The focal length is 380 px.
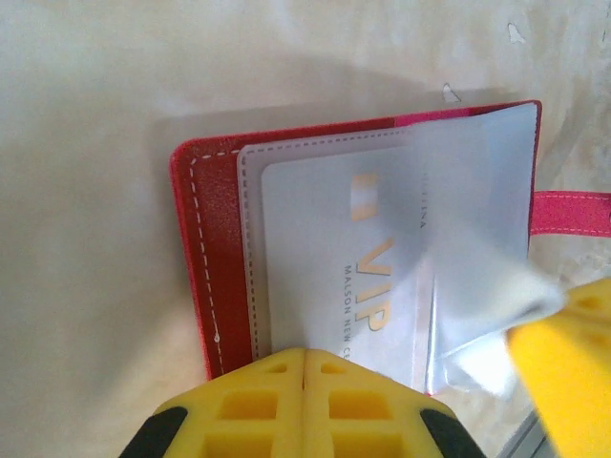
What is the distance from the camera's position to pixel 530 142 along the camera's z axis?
0.15 m

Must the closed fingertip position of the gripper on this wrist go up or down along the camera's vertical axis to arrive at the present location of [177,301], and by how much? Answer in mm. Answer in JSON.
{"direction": "up", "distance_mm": 20}

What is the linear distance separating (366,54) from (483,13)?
65 millimetres

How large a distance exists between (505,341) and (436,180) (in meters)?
0.05

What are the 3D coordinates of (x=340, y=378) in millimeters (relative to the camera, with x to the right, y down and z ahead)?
(8, 29, 75)

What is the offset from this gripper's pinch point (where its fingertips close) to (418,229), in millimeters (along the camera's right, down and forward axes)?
(36, -35, 21)

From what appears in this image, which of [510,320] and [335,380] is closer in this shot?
[335,380]

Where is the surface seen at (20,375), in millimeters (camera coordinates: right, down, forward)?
(-47, 24, 62)

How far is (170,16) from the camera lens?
6.8 cm

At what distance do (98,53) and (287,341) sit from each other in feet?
0.23

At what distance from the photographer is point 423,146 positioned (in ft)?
0.36

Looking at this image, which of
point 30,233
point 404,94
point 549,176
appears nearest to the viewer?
point 30,233

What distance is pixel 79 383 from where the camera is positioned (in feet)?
0.22

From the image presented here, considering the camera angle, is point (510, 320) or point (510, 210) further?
point (510, 210)

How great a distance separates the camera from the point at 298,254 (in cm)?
8.9

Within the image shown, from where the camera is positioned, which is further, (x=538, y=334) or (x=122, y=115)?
(x=538, y=334)

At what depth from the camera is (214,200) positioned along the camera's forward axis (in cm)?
7.4

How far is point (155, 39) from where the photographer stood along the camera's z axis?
0.07 metres

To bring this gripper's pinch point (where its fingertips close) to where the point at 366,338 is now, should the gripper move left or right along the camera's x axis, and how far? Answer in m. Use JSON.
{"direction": "right", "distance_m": 0.019}

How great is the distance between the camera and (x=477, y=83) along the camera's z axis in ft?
0.45

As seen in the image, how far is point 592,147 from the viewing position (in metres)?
0.23

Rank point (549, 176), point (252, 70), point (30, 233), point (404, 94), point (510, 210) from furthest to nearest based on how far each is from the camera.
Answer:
point (549, 176), point (510, 210), point (404, 94), point (252, 70), point (30, 233)

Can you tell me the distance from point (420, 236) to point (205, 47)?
79 millimetres

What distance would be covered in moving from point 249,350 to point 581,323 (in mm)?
79

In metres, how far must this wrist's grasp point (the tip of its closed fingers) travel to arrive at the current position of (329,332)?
0.01

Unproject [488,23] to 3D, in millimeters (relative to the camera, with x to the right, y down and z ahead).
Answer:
(69, -76, 135)
